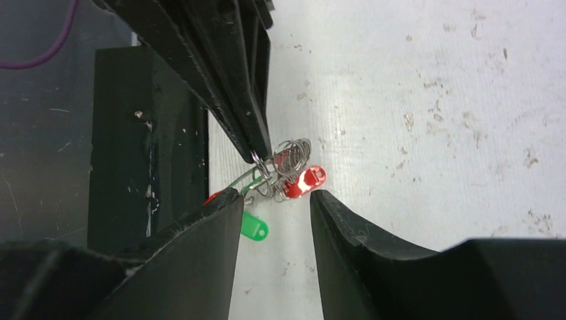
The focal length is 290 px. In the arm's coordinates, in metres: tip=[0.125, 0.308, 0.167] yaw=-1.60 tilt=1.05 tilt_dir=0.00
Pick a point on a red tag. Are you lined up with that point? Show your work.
Red tag: at (311, 178)
Spot straight below the gripper: (286, 203)
Offset right in the image ≈ 0.027 m
Offset up in the image ≈ 0.027 m
Image right, in the arm's axes = (cos(yaw), sin(yaw)) = (cos(-1.60), sin(-1.60)) = (-0.029, -1.000)
Image up, in the arm's axes = (-sin(yaw), cos(yaw)) = (1.000, -0.029)
Move = offset right × image right + offset up × image up = 0.027 × (-0.029, -1.000) + 0.027 × (1.000, -0.029) = (0.026, -0.028) m
Target = tip + move = (0.125, 0.308) + (0.026, -0.028) = (0.151, 0.280) m
Length of the move = √(0.026² + (-0.028)²) = 0.038 m
Lined up (within 0.02 m)? 0.038 ≥ 0.02, so no
